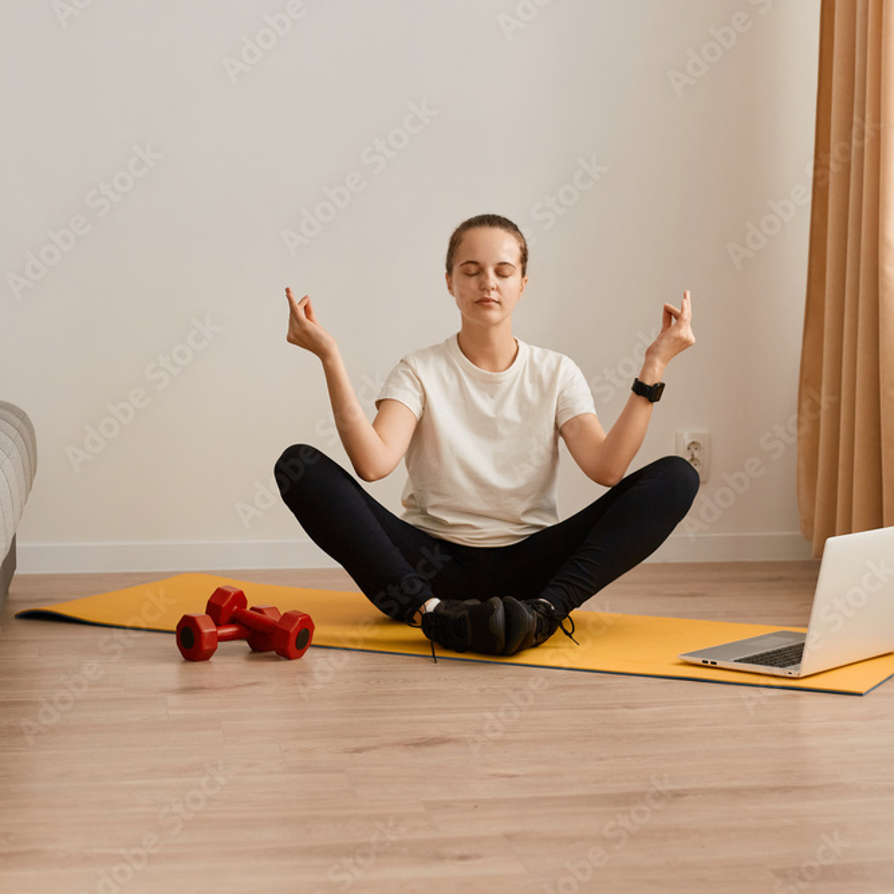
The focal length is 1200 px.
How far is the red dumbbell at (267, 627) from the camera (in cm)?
217.4
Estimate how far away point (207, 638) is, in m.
2.119
